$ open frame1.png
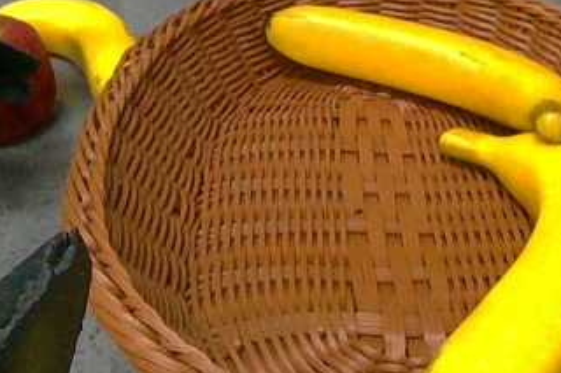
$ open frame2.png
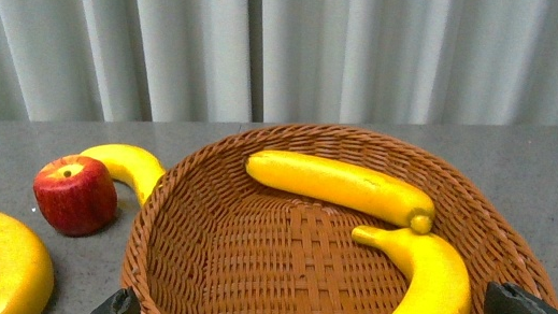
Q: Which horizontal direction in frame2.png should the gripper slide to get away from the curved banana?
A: left
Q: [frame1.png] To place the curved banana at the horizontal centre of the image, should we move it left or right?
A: left
